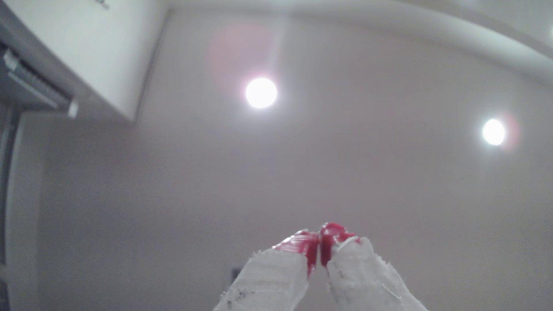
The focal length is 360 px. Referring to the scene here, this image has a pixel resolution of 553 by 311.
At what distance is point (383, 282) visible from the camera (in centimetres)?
7.7

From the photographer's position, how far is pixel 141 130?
3.904 ft

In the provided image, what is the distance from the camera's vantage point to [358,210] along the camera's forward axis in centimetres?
118.5

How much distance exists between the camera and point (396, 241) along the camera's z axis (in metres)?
1.18

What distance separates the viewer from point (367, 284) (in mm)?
76
